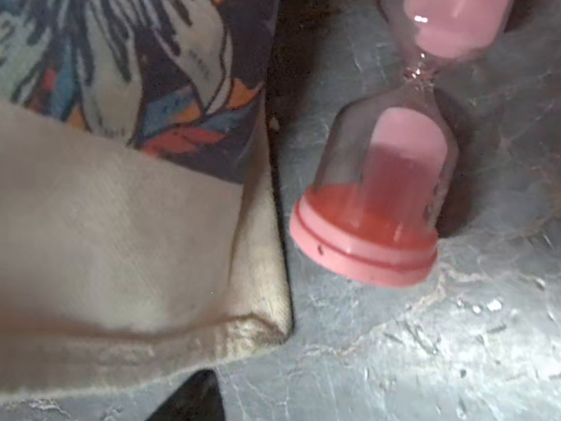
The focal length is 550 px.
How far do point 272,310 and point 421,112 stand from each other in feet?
0.301

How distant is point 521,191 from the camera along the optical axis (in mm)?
154

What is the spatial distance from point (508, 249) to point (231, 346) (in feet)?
0.325

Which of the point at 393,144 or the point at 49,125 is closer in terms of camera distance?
the point at 49,125

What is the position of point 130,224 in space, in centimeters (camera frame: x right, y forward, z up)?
(-3.3, 15.1, -0.2)

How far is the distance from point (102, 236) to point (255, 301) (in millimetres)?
76

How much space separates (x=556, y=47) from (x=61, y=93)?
122 millimetres

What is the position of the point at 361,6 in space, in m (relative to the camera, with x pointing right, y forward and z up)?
(0.026, 0.177, 0.063)

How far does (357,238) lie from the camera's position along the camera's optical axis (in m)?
0.145

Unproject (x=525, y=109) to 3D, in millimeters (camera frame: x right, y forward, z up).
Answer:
(71, 149, 26)

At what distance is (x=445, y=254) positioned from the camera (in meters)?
0.172

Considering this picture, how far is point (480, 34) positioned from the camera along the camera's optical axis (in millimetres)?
132

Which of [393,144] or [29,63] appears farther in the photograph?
[393,144]

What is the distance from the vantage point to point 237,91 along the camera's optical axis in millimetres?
153

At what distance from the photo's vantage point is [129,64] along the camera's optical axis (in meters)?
0.131

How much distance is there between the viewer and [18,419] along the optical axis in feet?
1.014

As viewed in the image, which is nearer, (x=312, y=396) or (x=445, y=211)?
(x=445, y=211)

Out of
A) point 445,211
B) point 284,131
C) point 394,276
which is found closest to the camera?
point 394,276

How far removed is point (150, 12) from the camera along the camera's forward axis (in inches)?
5.06

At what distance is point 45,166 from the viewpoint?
0.132 m

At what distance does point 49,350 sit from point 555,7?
5.88 inches

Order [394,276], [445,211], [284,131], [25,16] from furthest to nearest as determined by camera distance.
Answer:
1. [284,131]
2. [445,211]
3. [394,276]
4. [25,16]

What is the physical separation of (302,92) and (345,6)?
0.106ft
